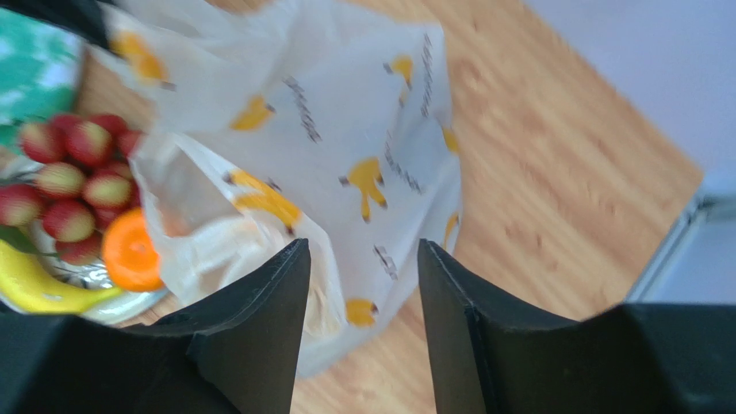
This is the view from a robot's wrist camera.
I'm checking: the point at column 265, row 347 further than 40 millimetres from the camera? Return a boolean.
true
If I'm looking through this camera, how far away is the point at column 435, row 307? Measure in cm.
10.7 centimetres
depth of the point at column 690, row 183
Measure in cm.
53.8 centimetres
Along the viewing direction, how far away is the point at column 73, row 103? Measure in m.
0.416 metres
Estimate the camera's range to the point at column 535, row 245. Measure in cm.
48.1 centimetres
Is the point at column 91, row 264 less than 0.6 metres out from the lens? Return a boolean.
true
